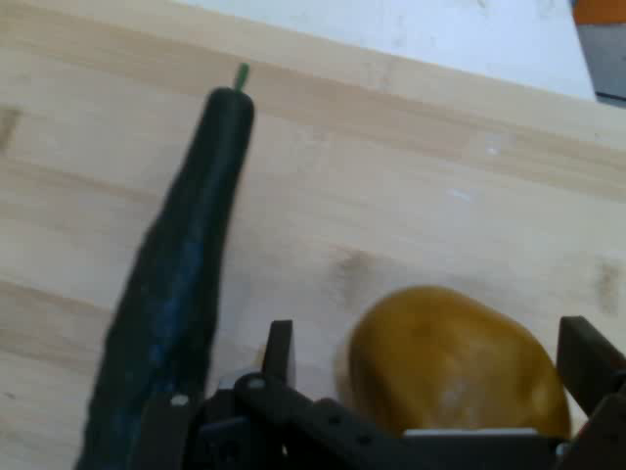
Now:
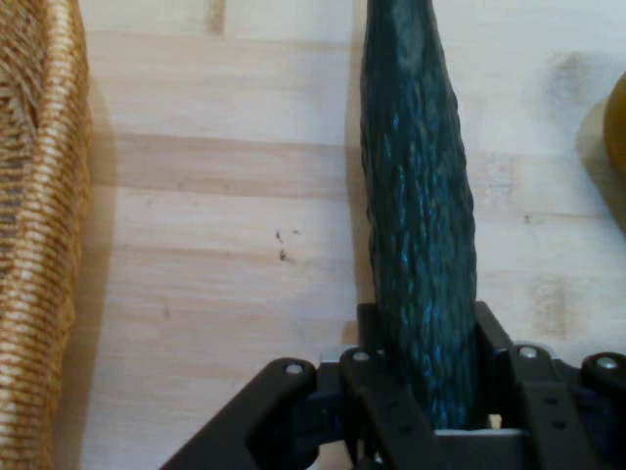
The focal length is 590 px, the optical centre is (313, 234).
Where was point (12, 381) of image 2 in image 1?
out of view
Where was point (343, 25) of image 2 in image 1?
[134, 170]
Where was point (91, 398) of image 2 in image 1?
out of view
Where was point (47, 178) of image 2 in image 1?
out of view
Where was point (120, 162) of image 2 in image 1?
out of view
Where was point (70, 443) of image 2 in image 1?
out of view
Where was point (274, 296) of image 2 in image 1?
out of view
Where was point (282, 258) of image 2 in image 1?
out of view
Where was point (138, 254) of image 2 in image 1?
out of view
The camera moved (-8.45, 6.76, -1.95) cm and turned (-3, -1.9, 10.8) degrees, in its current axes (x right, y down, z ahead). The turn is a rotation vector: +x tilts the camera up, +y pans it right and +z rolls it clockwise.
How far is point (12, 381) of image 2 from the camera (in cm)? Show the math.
Match in image 1: out of view, so can't triangulate
Depth by eye ≈ 15.0 cm
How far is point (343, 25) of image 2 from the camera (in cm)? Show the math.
Match in image 1: (134, 170)
Lens distortion: small
Without the rotation = (134, 170) rotated by (3, 1.9, -10.8) degrees = (142, 172)
Disparity in x = 142 − 343 = -201 px
Pixels from centre = 142 − 313 = -171 px
Depth = (focal length × move right − pixels from centre × move ahead) / disparity = (590 × (-8.45) − (-171) × (-1.95)) / (-201) = (-4985.5 − 333.45) / (-201) = -5318.95 / (-201) = 26.5 cm
